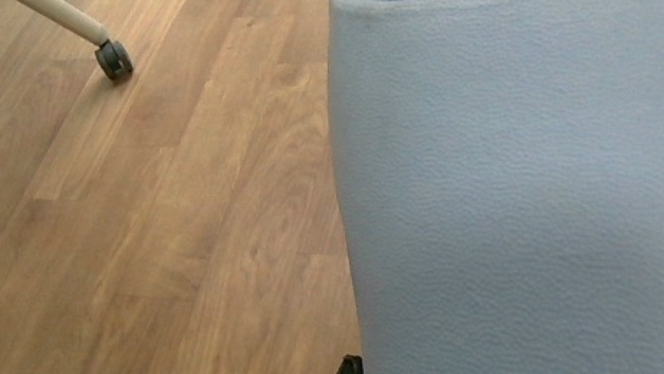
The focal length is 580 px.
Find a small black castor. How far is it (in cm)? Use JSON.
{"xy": [114, 59], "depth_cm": 95.0}
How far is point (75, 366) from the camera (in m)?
0.638
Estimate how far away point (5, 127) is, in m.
0.921
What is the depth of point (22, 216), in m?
0.789
